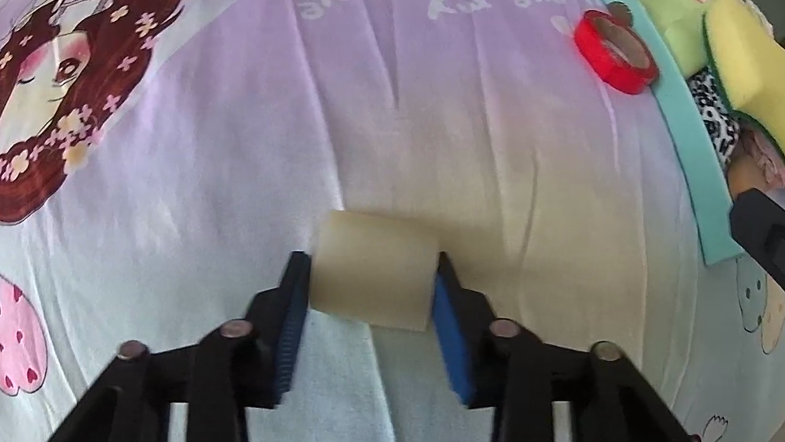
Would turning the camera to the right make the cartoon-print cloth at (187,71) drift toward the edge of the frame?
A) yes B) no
A)
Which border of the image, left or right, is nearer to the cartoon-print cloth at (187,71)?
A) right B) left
B)
